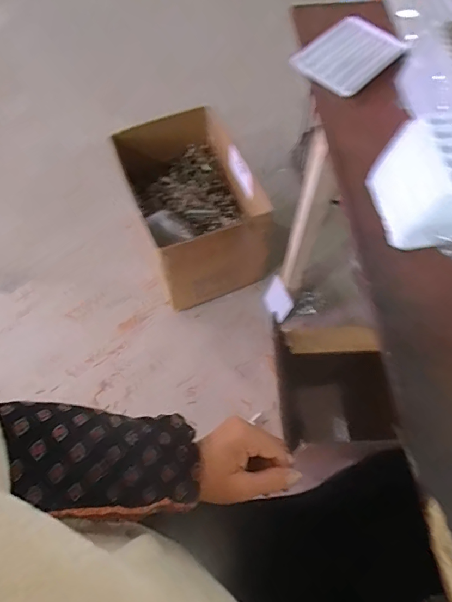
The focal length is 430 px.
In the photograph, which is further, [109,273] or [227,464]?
[109,273]

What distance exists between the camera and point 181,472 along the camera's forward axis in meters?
0.405

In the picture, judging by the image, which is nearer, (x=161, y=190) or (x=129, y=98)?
(x=161, y=190)

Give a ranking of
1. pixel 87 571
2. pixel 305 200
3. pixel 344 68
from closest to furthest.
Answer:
pixel 87 571, pixel 344 68, pixel 305 200

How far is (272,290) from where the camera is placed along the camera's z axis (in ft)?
3.783

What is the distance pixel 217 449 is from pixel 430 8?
656 mm

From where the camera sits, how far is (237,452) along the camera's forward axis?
1.352 ft

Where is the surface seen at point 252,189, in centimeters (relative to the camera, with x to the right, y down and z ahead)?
(6.9, -29.3, 112.4)

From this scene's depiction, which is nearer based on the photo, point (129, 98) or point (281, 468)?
point (281, 468)

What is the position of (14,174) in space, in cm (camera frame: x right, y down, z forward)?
(-77.8, -46.5, 158.3)

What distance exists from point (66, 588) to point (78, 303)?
3.588ft

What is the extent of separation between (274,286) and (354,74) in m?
0.653

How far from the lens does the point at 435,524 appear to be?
34.4cm

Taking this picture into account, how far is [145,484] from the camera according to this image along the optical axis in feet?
1.307

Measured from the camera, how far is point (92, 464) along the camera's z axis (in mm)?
384

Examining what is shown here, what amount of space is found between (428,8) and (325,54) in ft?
0.597

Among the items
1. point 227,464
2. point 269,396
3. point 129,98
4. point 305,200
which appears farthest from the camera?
point 129,98

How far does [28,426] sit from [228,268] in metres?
0.762

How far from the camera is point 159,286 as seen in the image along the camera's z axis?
1245mm

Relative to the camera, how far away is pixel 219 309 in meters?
1.190

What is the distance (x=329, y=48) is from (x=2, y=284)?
1.060m

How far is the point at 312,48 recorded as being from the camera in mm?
565

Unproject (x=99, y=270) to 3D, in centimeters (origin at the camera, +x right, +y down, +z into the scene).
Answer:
(-37.3, -9.2, 128.4)
